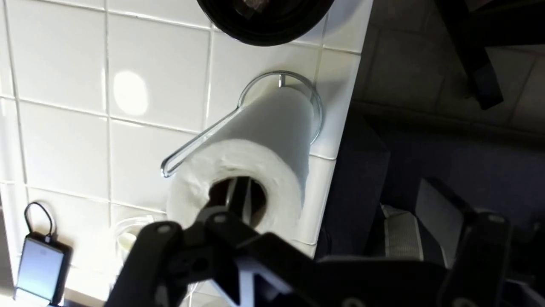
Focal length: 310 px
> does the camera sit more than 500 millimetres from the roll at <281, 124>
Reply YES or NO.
NO
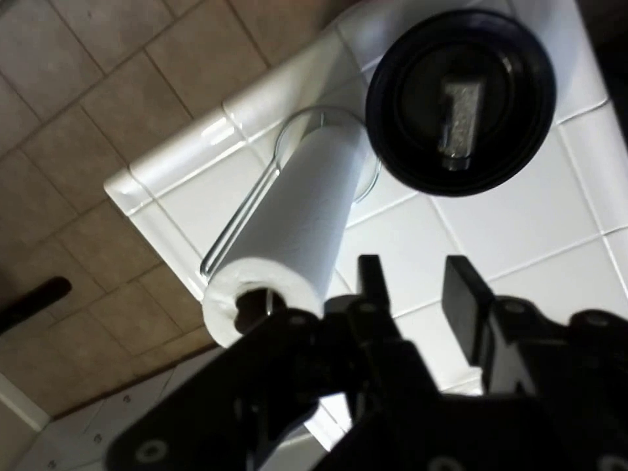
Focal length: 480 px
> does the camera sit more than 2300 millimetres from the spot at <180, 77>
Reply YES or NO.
NO
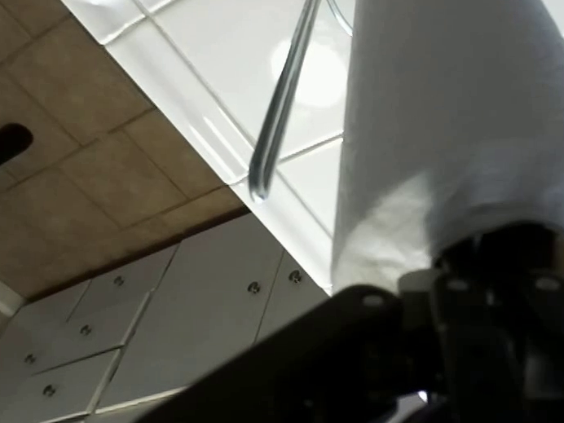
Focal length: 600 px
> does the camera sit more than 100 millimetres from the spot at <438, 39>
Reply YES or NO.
YES
